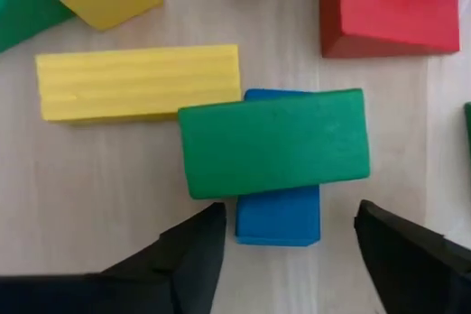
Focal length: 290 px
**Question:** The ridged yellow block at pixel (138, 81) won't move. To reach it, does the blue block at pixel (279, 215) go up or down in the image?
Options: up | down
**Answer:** up

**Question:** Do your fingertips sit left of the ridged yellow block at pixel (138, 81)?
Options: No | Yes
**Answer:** No

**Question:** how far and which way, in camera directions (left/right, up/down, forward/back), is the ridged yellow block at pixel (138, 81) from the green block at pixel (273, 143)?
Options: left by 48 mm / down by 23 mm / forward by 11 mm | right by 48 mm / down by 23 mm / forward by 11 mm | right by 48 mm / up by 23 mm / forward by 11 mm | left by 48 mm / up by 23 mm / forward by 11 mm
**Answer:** left by 48 mm / up by 23 mm / forward by 11 mm

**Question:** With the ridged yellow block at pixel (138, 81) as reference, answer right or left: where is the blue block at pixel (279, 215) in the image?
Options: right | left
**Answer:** right

